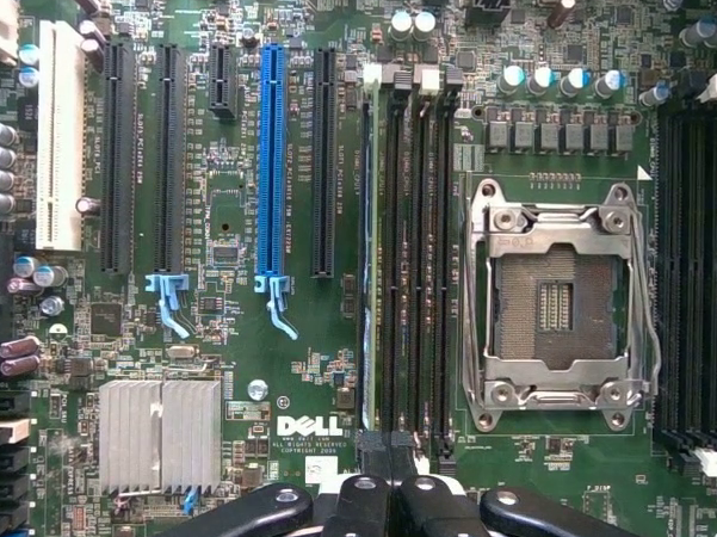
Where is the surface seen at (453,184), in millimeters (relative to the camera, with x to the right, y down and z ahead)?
(40, -35, 195)

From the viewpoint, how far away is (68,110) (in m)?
0.183

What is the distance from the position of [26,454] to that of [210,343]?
0.281 ft

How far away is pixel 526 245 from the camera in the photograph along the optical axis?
18.8 cm

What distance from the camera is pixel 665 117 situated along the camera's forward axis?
0.195 metres

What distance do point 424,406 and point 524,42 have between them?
15.8cm

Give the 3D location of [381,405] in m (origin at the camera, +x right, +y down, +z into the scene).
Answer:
(0.009, 0.056, 0.190)

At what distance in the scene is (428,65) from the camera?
195 mm

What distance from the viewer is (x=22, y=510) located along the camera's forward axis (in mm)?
186

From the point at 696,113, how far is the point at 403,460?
0.188 m

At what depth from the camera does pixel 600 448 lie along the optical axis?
0.643ft

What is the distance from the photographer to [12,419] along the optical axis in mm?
188

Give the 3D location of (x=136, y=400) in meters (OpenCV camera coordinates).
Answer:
(-0.086, 0.051, 0.181)

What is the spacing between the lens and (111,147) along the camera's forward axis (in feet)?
0.605

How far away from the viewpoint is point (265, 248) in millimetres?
185

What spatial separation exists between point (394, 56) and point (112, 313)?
15.7cm

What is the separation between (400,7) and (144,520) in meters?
0.237

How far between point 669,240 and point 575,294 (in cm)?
4.7
